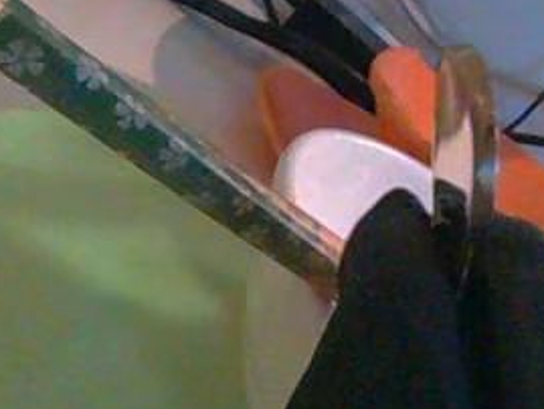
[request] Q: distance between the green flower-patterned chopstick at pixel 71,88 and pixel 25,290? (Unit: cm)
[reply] 10.5
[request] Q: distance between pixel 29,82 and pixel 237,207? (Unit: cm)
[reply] 3.5
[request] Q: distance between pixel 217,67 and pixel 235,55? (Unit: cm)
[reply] 3.0
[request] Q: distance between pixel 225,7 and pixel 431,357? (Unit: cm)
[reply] 39.4
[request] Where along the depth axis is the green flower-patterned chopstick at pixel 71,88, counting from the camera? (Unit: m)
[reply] 0.107
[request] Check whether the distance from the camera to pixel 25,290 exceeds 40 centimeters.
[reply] no
